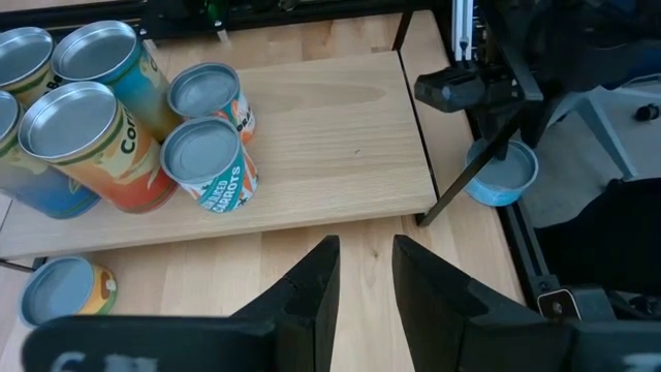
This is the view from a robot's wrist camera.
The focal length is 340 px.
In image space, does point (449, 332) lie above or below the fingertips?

below

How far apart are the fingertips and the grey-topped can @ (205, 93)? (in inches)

10.0

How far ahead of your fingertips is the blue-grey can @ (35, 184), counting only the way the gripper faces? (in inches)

6.0

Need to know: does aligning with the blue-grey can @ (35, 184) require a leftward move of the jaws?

yes

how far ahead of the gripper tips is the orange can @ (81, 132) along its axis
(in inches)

5.3

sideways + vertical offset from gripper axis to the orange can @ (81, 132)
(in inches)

7.4 to the left and 0.5 up

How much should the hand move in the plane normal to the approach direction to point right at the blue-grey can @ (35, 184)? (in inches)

9.8 to the left and 1.2 down

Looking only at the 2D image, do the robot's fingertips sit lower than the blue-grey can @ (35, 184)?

yes

